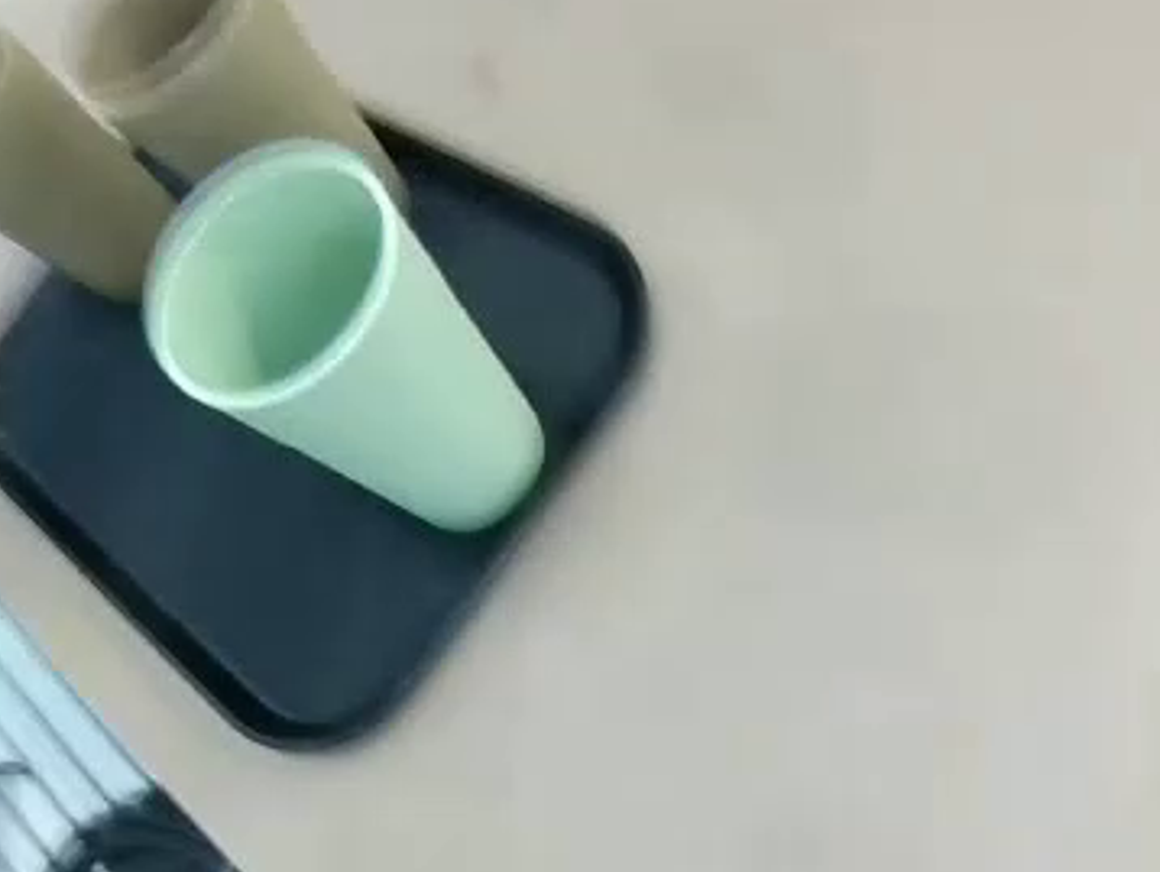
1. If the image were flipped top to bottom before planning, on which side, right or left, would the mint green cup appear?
left
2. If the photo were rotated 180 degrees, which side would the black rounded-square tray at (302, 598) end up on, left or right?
right
